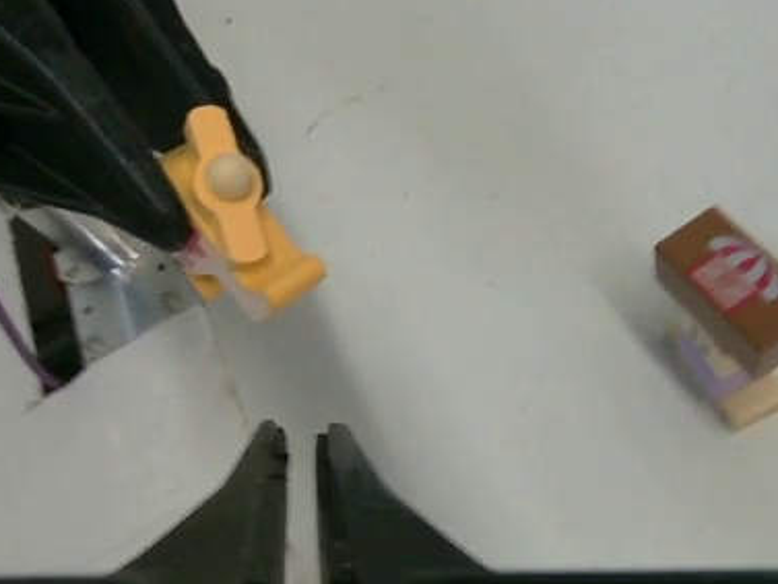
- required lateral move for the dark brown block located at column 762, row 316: right
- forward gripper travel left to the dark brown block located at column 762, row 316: 111 millimetres
